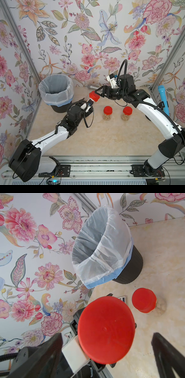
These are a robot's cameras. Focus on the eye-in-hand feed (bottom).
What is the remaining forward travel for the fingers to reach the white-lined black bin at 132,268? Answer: 36.5 centimetres more.
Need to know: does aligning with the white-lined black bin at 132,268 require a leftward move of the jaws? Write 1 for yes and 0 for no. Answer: 0
